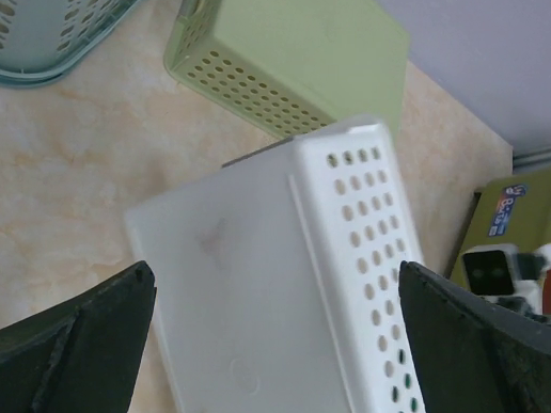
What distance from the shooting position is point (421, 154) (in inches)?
27.72

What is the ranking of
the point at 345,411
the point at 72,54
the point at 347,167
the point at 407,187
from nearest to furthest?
the point at 345,411 < the point at 347,167 < the point at 72,54 < the point at 407,187

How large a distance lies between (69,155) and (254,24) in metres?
0.213

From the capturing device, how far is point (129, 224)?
39.0cm

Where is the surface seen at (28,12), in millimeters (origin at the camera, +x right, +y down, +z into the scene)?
(-153, -120, 259)

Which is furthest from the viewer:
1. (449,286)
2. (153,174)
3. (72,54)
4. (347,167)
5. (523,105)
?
(523,105)

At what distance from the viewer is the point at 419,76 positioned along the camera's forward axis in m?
0.735

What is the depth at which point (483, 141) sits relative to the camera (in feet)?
2.778

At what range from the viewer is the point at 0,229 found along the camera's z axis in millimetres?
329

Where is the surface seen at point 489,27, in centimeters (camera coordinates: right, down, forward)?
(32.6, -27.3, 63.9)

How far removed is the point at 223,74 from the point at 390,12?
0.355 meters

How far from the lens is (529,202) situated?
0.663 metres

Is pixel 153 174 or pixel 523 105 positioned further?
pixel 523 105

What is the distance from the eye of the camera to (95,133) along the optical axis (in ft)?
1.261

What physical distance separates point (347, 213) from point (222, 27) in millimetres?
244

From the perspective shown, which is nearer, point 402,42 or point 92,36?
point 92,36

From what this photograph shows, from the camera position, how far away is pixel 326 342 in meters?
0.219

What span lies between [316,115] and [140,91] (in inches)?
7.36

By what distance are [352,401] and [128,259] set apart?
0.254 meters

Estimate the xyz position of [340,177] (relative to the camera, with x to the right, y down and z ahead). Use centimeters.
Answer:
(3.6, -1.6, 23.7)

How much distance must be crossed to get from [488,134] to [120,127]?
0.757 m

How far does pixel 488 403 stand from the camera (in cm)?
8.4

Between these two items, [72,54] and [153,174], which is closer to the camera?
[72,54]
